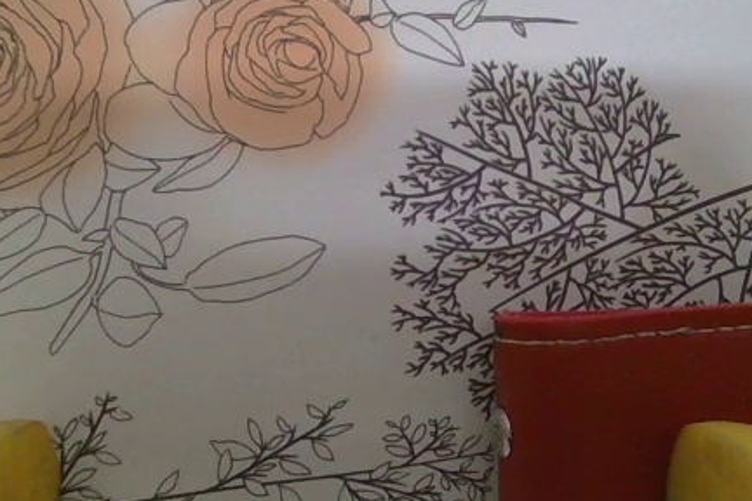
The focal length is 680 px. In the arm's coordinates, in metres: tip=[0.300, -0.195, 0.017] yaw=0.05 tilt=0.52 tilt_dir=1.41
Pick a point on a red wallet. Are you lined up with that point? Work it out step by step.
Red wallet: at (601, 390)
Spot straight below the gripper: (388, 436)
Error right in the image ≈ 0.027 m
Error up in the image ≈ 0.009 m
Image right, in the arm's axes = (cos(yaw), sin(yaw)) = (cos(0.05), sin(0.05)) = (0.999, 0.050)
Image up, in the arm's axes = (-sin(yaw), cos(yaw)) = (-0.050, 0.999)
Move = error right × image right + error up × image up = 0.027 × (0.999, 0.050) + 0.009 × (-0.050, 0.999) = (0.027, 0.010) m
New position = tip + move = (0.300, -0.195) + (0.027, 0.010) = (0.327, -0.185) m
Distance to move = √(0.027² + 0.010²) = 0.029 m
Lined up (within 0.02 m)? 0.029 ≥ 0.02, so no
